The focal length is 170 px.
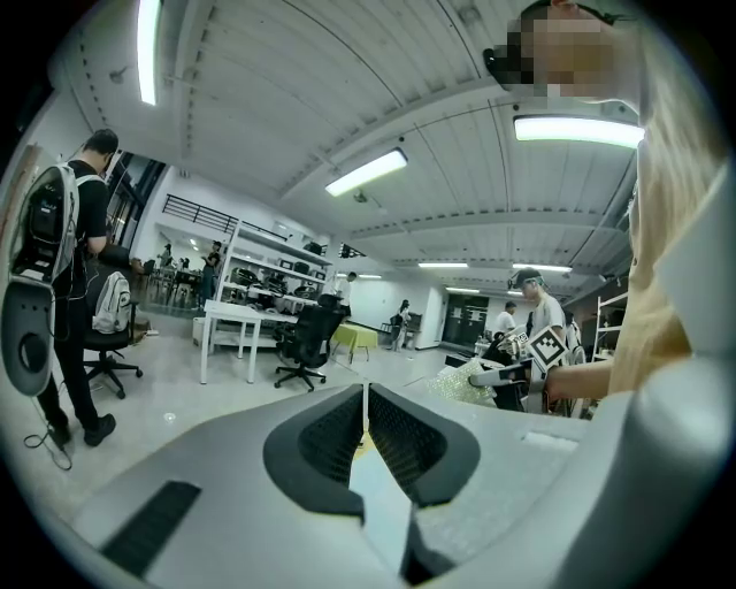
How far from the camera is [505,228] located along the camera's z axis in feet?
8.331

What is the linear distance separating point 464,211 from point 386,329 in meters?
4.079

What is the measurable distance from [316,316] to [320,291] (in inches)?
81.90

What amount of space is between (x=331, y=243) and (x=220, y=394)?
3.518 m

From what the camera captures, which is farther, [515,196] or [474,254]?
[474,254]

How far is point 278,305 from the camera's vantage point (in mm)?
3815

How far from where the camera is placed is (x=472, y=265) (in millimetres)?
4202

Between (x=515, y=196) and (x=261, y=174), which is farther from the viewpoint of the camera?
(x=261, y=174)

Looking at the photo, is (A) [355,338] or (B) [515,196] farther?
(A) [355,338]

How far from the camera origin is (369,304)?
5.871 m

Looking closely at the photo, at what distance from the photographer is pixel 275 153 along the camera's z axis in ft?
6.224

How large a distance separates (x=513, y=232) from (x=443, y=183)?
178.9cm

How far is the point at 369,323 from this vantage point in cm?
579.2

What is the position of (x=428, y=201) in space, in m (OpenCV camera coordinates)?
(0.992, -1.538, 2.523)

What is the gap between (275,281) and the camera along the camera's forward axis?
108.35 inches

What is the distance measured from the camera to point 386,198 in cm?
267.4

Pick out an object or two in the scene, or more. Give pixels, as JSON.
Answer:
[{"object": "backpack", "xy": [113, 304]}]

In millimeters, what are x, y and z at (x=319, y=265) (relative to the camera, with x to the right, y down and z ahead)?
(-1045, -690, 3683)
